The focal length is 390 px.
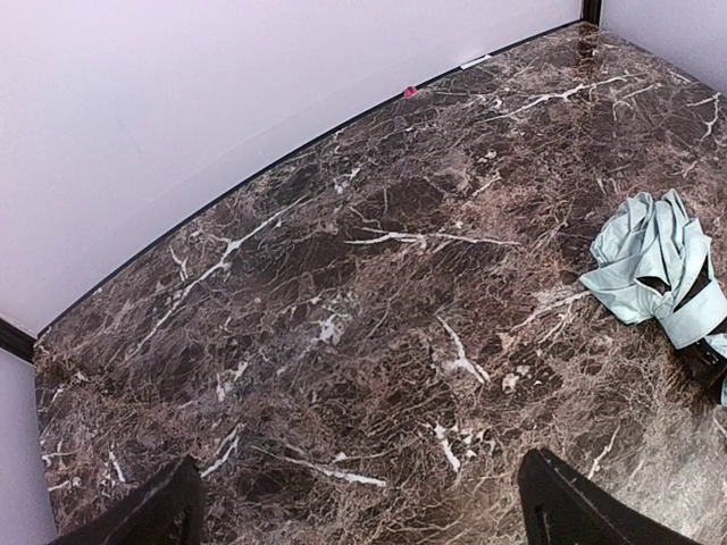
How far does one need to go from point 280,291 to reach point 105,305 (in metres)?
0.255

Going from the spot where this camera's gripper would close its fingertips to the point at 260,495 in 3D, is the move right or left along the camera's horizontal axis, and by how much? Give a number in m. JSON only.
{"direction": "left", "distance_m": 0.079}

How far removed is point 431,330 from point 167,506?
0.271 meters

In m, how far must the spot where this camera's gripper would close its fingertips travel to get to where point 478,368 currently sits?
0.224

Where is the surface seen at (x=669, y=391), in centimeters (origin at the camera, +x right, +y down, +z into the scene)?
(25.7, 9.5, 23.6)

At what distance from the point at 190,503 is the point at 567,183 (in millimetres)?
421

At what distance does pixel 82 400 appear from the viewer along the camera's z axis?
0.365 m

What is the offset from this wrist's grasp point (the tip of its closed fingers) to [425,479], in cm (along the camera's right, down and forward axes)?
(5.0, 9.8, 16.6)

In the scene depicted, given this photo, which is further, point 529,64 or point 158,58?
point 529,64

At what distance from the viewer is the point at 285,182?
0.461m

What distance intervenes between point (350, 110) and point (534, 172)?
0.267m

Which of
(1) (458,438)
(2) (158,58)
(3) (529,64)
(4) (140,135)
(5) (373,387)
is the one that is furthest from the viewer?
(3) (529,64)

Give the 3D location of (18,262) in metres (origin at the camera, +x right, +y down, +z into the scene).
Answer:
(-0.449, -0.015, 0.387)

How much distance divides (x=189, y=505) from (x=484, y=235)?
0.336 meters

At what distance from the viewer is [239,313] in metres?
0.376

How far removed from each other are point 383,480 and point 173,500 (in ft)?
0.738

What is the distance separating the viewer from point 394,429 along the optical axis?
0.284 metres

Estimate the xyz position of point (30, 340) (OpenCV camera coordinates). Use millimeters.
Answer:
(-505, 103, 455)

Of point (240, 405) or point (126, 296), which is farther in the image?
point (126, 296)

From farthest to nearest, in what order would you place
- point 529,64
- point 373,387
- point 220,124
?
1. point 529,64
2. point 220,124
3. point 373,387

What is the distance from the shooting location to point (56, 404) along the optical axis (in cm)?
37.1

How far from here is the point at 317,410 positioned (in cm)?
30.7

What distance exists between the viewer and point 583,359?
0.895 feet

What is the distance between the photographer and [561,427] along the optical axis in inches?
9.89

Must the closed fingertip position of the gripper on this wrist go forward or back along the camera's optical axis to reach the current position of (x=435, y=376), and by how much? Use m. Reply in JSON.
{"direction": "forward", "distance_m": 0.207}

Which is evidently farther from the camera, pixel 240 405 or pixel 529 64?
pixel 529 64

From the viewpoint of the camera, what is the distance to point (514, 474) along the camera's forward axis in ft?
0.798
